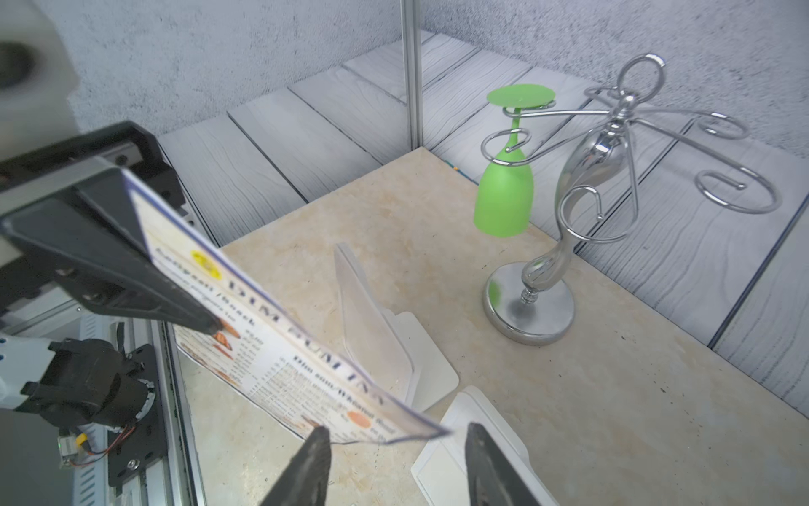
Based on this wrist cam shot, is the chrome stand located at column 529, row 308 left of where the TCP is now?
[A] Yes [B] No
[B]
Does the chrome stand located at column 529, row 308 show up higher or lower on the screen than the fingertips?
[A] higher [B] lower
[A]
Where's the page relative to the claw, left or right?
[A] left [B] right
[A]
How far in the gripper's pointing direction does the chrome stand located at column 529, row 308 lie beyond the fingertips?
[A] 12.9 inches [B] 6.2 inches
[A]
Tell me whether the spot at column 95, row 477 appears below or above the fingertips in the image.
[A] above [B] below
[B]
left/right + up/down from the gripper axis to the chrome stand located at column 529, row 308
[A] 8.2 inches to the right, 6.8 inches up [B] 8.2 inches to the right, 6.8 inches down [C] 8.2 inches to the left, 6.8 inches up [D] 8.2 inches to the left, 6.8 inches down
[B]
